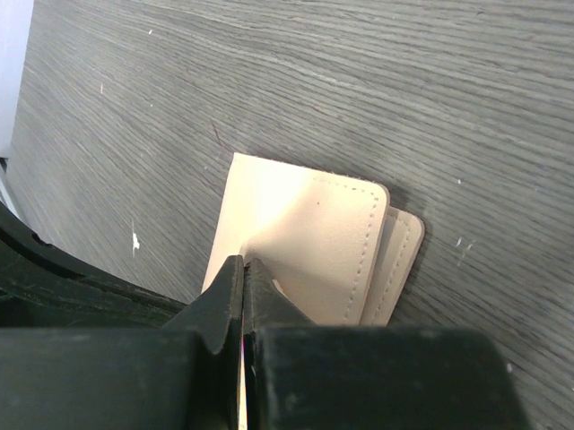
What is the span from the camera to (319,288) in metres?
0.133

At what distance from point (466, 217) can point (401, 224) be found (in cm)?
1.8

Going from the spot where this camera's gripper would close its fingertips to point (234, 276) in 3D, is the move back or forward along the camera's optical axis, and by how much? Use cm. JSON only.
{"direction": "back", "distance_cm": 3.1}

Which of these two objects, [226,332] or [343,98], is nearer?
[226,332]

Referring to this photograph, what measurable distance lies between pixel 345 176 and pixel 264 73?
0.213 ft

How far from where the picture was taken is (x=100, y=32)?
0.274m

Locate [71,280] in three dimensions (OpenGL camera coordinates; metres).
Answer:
(-0.080, -0.025, -0.136)

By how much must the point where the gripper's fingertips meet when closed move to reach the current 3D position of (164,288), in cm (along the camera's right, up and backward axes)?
(-5.1, -2.1, -6.1)

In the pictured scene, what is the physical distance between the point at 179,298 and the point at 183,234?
34mm

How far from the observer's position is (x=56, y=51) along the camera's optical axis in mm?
335

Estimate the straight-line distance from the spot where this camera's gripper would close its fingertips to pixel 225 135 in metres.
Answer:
0.066

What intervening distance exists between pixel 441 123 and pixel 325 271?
58 millimetres

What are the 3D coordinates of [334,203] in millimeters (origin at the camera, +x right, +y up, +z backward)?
(15, 4, -132)

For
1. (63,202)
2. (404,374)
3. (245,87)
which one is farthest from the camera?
(63,202)

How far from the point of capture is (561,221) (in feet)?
0.324

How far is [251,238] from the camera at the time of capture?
153 millimetres

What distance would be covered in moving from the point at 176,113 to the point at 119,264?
10.7 cm

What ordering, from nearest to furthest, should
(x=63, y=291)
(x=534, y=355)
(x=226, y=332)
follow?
(x=226, y=332)
(x=534, y=355)
(x=63, y=291)

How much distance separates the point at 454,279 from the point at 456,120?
4.5 cm

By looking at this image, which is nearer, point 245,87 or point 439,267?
point 439,267

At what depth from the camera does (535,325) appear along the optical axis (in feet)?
0.332

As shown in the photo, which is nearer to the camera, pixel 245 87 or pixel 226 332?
pixel 226 332

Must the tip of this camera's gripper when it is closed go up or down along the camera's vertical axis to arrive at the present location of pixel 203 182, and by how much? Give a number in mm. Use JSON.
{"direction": "up", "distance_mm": 36}

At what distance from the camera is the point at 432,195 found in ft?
0.388

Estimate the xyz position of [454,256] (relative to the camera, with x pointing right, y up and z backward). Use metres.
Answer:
(0.047, -0.012, -0.114)

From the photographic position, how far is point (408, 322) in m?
0.121

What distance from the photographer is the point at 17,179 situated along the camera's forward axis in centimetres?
40.9
